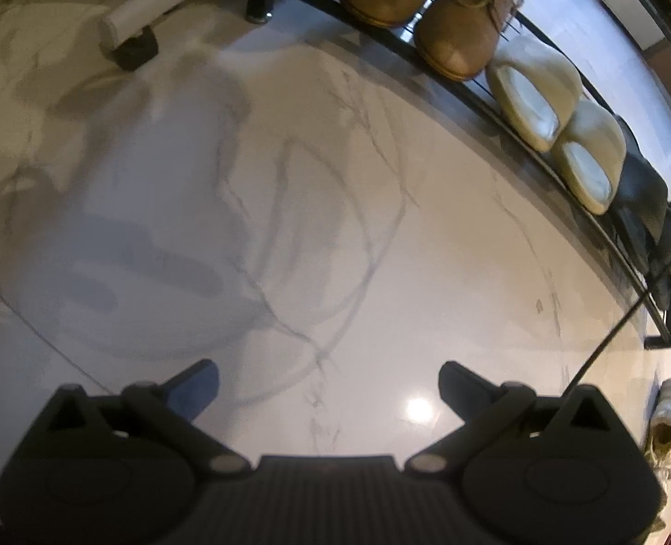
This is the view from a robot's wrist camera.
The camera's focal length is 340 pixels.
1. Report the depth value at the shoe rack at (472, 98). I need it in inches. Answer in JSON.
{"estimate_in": 11}
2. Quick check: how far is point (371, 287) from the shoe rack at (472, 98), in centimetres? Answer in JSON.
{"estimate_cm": 20}
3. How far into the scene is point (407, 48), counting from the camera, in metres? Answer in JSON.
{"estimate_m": 0.25}
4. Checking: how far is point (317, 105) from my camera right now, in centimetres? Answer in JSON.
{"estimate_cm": 27}
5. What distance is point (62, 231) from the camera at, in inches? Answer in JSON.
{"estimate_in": 8}
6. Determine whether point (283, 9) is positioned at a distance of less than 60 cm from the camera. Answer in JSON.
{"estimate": true}
